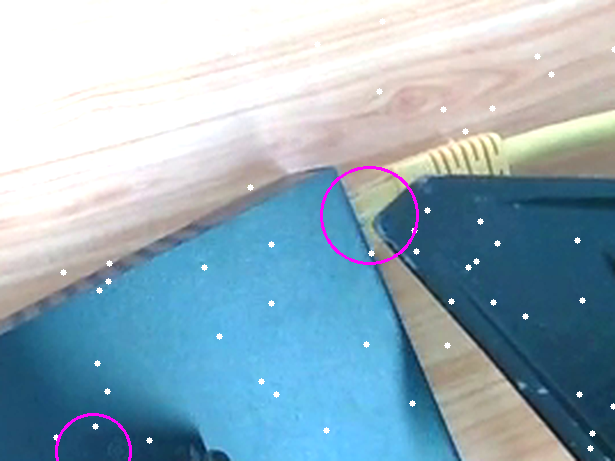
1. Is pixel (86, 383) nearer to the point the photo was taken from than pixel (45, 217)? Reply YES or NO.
YES
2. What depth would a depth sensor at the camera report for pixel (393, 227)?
About 15.0 centimetres
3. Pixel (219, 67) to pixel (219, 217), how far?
About 3.2 centimetres
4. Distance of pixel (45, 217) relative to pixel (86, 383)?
About 3.8 centimetres
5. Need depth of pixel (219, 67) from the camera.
About 17.2 centimetres
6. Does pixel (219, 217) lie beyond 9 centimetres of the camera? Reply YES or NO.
YES
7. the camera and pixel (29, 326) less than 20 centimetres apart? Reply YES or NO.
YES
